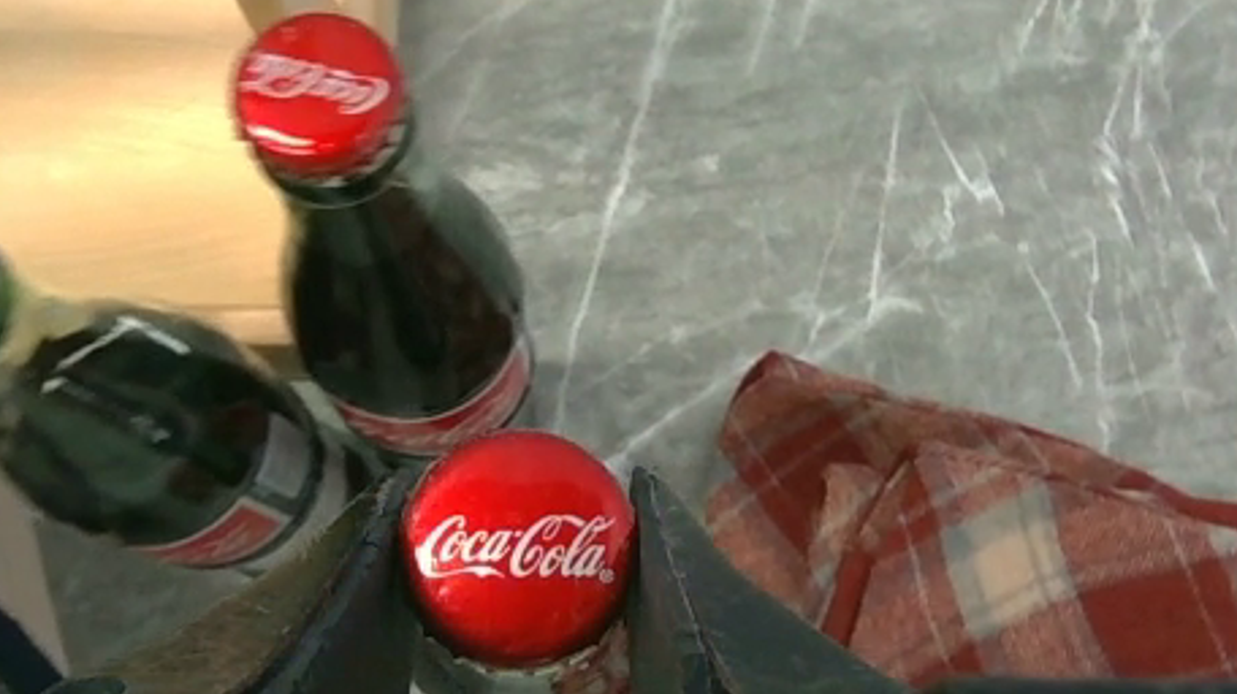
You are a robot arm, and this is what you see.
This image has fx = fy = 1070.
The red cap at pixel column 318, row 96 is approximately 0.026 metres in width.
